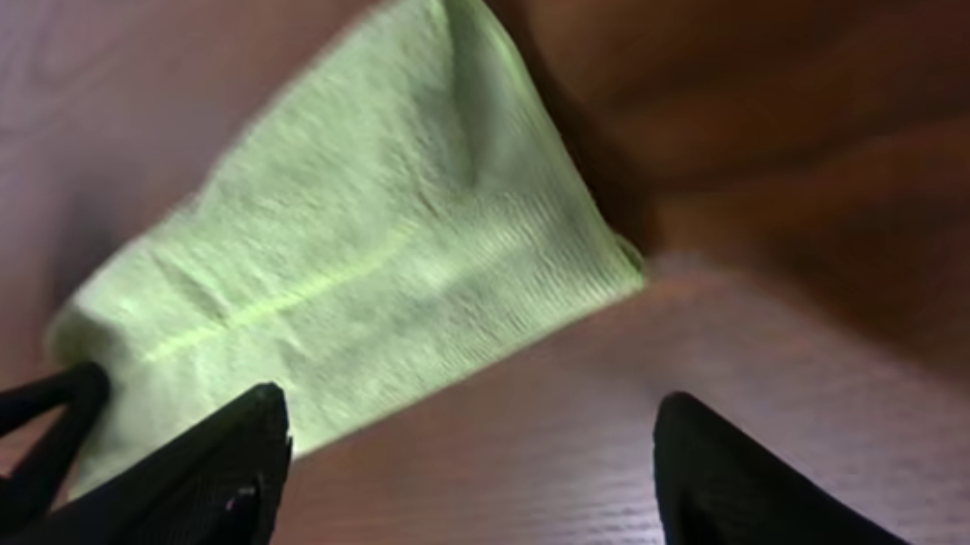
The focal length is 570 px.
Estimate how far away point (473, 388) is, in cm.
17.8
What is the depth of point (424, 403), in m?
0.189
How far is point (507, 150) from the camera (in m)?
0.160
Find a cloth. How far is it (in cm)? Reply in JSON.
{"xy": [390, 242], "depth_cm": 17.7}
